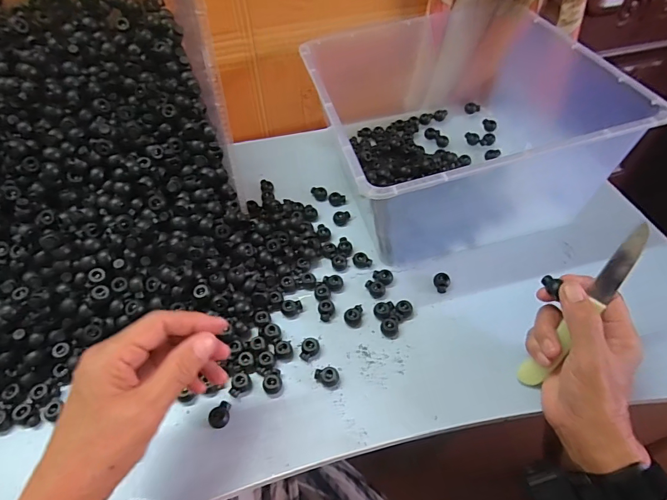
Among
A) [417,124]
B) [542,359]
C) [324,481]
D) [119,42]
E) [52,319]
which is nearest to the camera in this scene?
[542,359]

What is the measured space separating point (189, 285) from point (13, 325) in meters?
0.16

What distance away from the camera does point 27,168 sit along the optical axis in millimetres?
399

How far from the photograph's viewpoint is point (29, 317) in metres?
0.38

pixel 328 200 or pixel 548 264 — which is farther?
pixel 328 200

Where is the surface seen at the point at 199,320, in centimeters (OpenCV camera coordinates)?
(-9.5, 5.0, 28.8)

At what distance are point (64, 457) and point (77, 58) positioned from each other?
1.283 feet

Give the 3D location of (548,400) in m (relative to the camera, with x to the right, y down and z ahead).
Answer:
(0.183, 0.128, 0.349)

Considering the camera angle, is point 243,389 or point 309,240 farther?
point 309,240

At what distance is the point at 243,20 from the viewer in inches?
20.52

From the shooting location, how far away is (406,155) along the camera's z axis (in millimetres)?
566

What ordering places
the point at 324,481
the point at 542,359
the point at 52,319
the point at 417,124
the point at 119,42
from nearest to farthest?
the point at 542,359
the point at 52,319
the point at 119,42
the point at 324,481
the point at 417,124

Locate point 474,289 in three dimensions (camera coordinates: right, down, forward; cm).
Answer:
(15.5, 4.3, 44.8)

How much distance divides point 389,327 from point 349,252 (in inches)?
4.27

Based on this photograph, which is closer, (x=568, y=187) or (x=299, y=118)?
(x=568, y=187)

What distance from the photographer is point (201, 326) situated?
0.29m

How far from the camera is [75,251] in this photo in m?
0.39

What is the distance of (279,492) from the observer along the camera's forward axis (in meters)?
0.42

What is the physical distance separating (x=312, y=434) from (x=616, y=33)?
3.560 ft

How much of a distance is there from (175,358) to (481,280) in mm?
330

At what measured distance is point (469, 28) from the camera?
0.58 m

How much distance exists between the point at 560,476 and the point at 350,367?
18.9 centimetres

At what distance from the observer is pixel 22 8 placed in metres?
0.42
